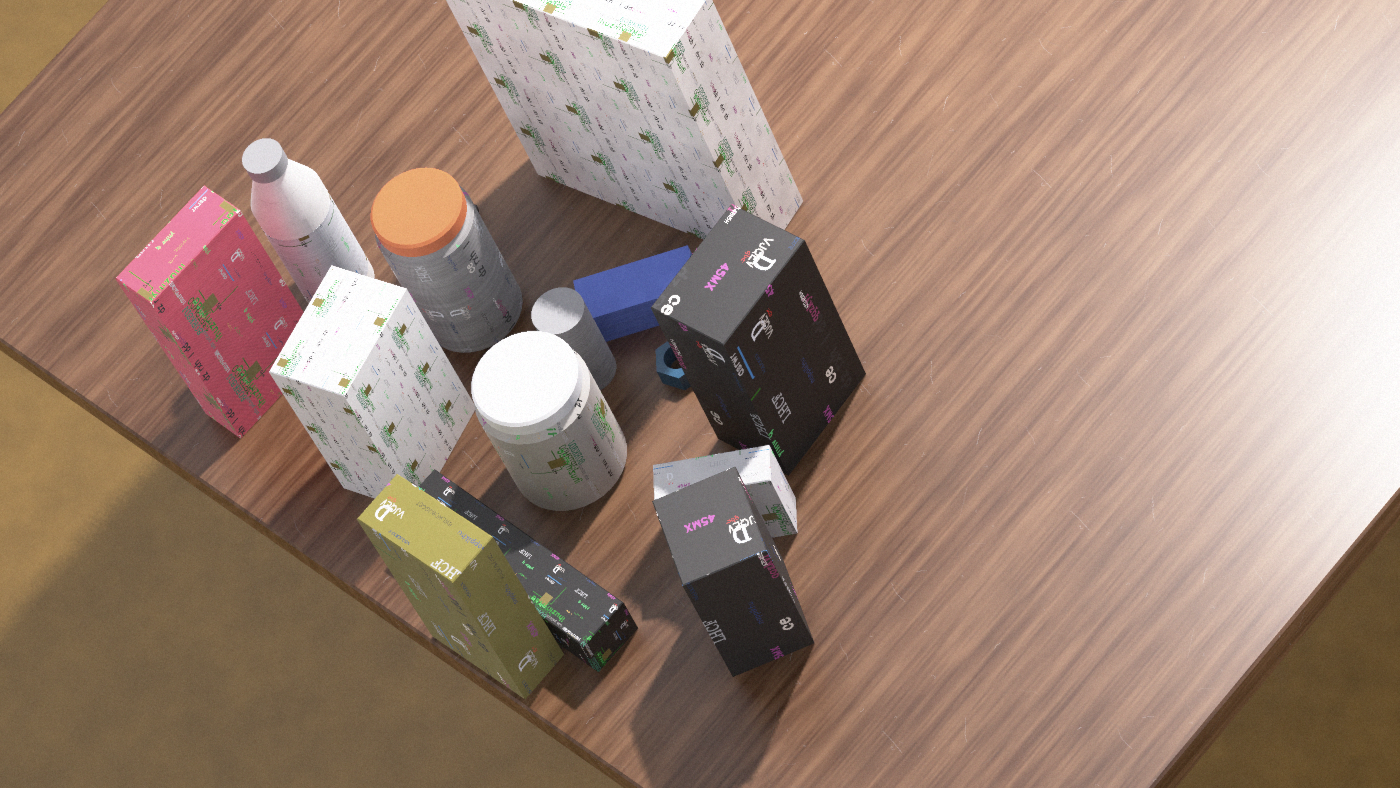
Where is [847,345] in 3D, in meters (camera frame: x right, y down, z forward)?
(0.103, -0.034, 3.509)

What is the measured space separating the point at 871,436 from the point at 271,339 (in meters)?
0.448

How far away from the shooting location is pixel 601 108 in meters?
3.544

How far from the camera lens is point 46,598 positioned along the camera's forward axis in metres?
4.732

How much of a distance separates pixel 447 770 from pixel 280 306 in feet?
3.225

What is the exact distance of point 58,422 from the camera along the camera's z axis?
483.7 centimetres

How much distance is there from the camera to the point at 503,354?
349.2cm

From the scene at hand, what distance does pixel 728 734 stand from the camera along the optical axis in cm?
342.4

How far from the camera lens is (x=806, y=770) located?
11.134 feet

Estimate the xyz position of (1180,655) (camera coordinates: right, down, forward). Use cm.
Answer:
(32.0, 17.4, 336.3)

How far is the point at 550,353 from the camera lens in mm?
3482

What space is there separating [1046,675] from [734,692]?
0.713 ft

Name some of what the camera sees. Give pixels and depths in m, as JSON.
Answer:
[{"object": "jar", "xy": [446, 259], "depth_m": 3.546}]

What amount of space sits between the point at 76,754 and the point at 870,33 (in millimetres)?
1306

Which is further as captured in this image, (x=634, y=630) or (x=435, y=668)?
(x=435, y=668)

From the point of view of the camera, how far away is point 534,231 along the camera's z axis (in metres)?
3.690

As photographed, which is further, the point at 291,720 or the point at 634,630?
the point at 291,720
